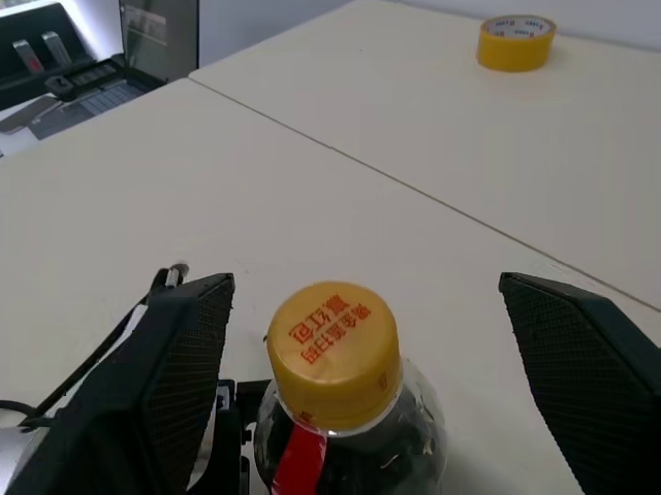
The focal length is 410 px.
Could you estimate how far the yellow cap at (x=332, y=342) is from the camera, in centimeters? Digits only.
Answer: 8.6
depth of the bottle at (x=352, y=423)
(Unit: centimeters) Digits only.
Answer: 9.2
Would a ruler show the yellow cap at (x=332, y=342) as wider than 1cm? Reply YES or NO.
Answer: YES.
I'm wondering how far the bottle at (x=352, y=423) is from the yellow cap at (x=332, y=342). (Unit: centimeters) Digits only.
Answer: 2.1
